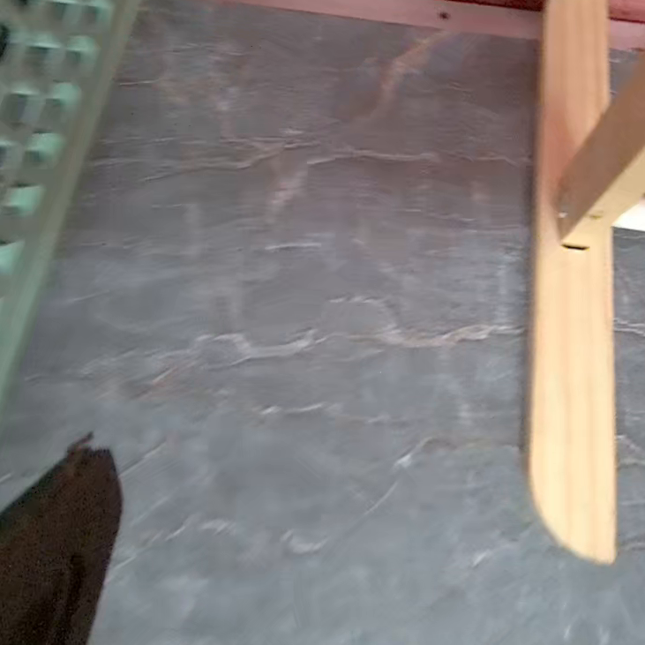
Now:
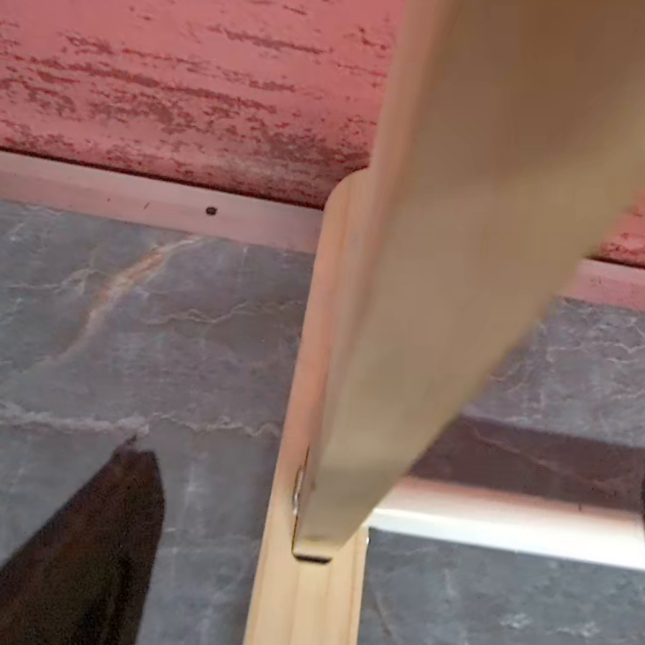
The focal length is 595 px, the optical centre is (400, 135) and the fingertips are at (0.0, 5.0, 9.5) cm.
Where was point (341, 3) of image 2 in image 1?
out of view
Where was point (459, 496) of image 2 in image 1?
out of view
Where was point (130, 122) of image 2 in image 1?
out of view
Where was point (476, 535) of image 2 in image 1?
out of view
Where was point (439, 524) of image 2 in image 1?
out of view
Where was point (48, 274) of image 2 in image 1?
[348, 61]
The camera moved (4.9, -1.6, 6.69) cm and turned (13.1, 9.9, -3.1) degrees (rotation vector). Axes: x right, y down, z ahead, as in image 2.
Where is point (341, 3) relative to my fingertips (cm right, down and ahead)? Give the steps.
Match in image 1: out of view, so can't triangulate
Estimated depth ≈ 18.2 cm
Right of the camera ≈ -1.8 cm
Down from the camera ≈ -3.8 cm
Offset = (right, down, depth) − fingertips = (-1.8, -3.8, 18.2) − (0.0, 5.0, 9.5) = (-1.8, -8.8, 8.7) cm
Between the fingers? no
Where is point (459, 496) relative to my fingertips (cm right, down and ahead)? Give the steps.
Match in image 1: out of view, so can't triangulate
Estimated depth ≈ 17.5 cm
Right of the camera ≈ 1.7 cm
Down from the camera ≈ 10.0 cm
Offset = (right, down, depth) − fingertips = (1.7, 10.0, 17.5) − (0.0, 5.0, 9.5) = (1.7, 5.0, 8.0) cm
Between the fingers? no
